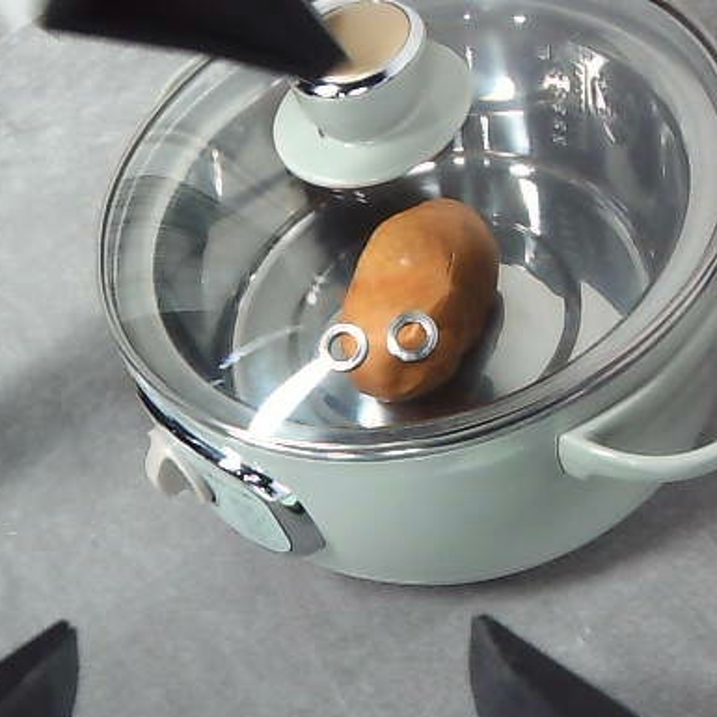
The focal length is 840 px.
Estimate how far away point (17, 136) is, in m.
0.650
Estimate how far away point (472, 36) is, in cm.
36.4
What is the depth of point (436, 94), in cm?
28.0
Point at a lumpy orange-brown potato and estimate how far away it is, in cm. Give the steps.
Position in the image: (431, 259)
Endpoints: (385, 398), (454, 202)
Size in pixels = √((454 − 385)² + (398 − 202)²) = 208 px
Actual size ≈ 8.8 cm
Depth = focal length × actual size / size in pixels = 840 × 8.8 / 208 = 35.5 cm
